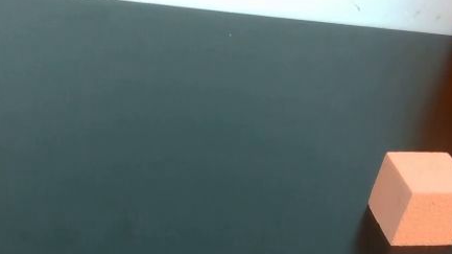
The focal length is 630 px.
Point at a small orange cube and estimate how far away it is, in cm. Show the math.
Position in the image: (421, 197)
Edges: (422, 152), (422, 246)
Span in the image = 246 − 152 = 94 px
Real span ≈ 5.3 cm
Distance from the camera = focal length × real span / span in the image = 630 × 5.3 / 94 = 35.5 cm
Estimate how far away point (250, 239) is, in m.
0.341
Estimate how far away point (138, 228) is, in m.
0.340
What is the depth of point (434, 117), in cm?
46.8
